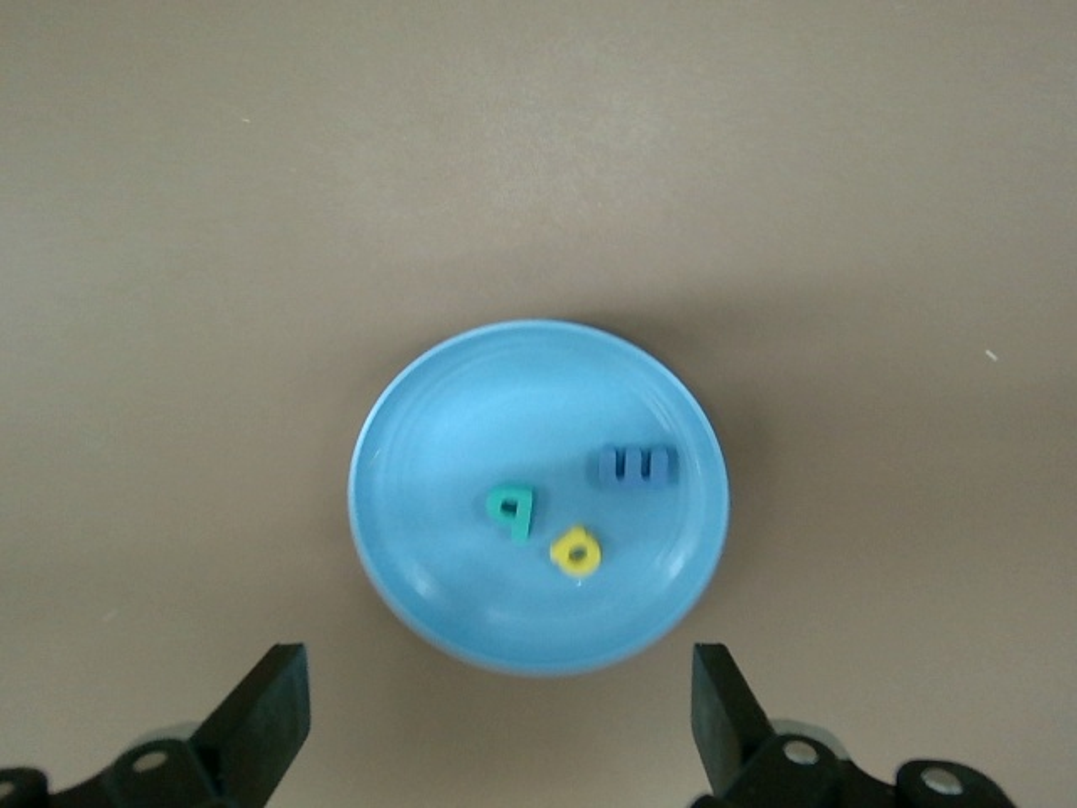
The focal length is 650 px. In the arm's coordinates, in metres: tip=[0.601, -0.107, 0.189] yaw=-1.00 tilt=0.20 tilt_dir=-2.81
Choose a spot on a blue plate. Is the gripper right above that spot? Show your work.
Blue plate: at (556, 411)
Going straight down, the gripper lands at: (541, 425)
Error right in the image ~ 0.008 m
Error up in the image ~ 0.008 m
Image right, in the arm's axes = (cos(yaw), sin(yaw)) = (cos(-1.00), sin(-1.00)) = (0.540, -0.841)
Image up, in the arm's axes = (-sin(yaw), cos(yaw)) = (0.841, 0.540)
Move = error right * image right + error up * image up = 0.008 * (0.540, -0.841) + 0.008 * (0.841, 0.540) = (0.011, -0.002) m
New position = tip + move = (0.601, -0.107) + (0.011, -0.002) = (0.612, -0.109) m
Distance to move = sqrt(0.011**2 + (-0.002)**2) = 0.011 m
Lined up (within 0.02 m)? 0.011 < 0.02, so yes
